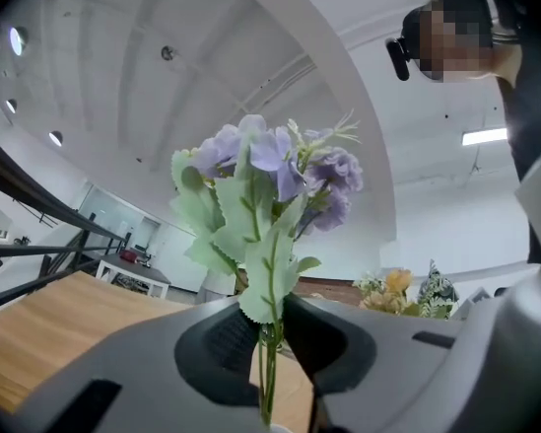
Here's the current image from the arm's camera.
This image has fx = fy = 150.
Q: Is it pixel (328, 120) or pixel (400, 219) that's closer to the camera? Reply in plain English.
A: The nearer to the camera, of pixel (328, 120) and pixel (400, 219), is pixel (328, 120).
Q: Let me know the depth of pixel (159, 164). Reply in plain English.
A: The camera sees pixel (159, 164) at a depth of 3.95 m.
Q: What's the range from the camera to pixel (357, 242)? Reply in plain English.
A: Pixel (357, 242) has a depth from the camera of 2.97 m.
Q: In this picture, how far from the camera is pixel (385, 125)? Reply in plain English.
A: Along the camera's viewing axis, pixel (385, 125) is 1.84 m out.
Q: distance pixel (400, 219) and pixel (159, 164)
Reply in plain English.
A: The 3D distance between pixel (400, 219) and pixel (159, 164) comes to 6.57 m.
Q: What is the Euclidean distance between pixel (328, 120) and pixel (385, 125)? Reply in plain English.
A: Taking depth into account, pixel (328, 120) and pixel (385, 125) are 0.95 m apart.
